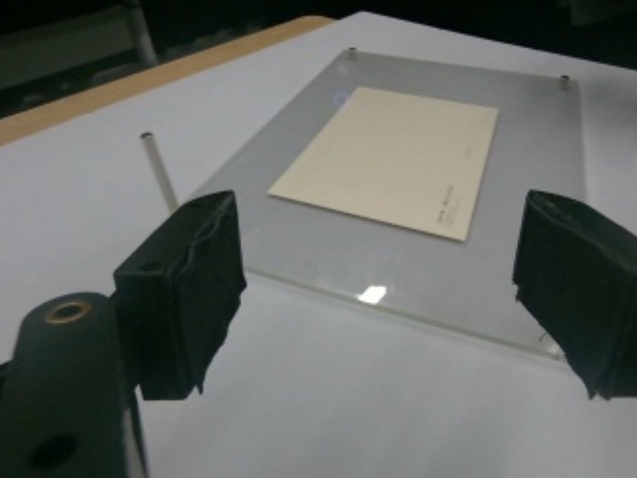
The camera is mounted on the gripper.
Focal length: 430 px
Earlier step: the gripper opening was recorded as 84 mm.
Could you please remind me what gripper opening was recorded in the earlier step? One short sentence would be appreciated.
The recorded gripper opening was 84 mm.
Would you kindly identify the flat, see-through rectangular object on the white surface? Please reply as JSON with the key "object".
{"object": "clear plastic or glass sheet"}
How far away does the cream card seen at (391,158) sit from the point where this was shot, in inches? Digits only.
12.8
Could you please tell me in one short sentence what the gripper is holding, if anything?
The gripper is not holding anything; its jaws are open.
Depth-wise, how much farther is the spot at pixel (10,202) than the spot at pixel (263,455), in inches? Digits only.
5.2
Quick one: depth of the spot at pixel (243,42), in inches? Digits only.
23.0
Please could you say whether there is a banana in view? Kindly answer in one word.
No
